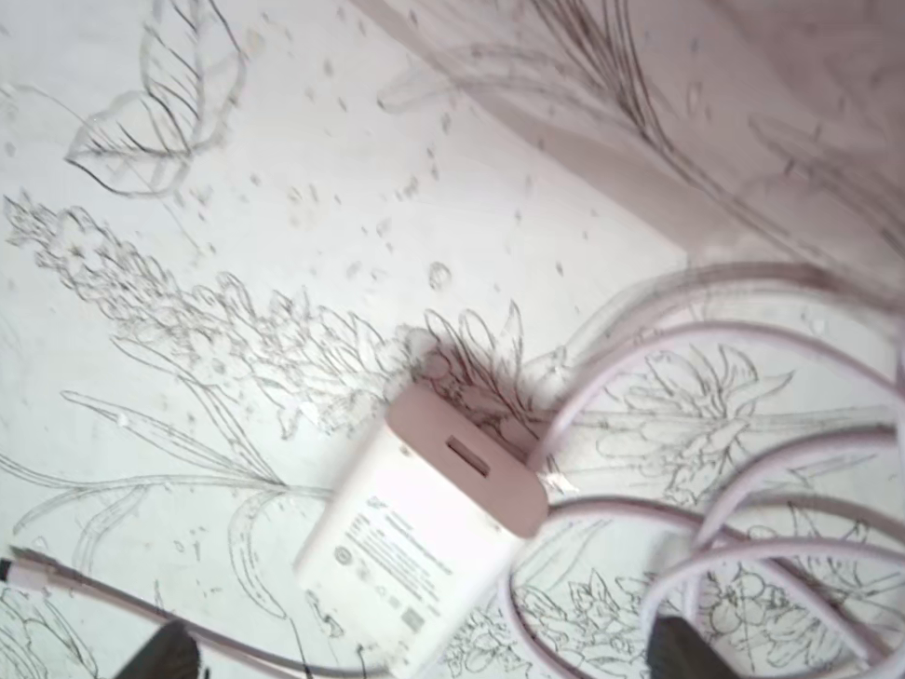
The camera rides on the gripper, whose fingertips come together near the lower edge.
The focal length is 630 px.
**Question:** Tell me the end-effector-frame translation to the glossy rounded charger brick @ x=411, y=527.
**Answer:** Left by 0.1 inches, down by 1.1 inches, forward by 2.1 inches

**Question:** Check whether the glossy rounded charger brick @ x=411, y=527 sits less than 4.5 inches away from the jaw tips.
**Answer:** Yes

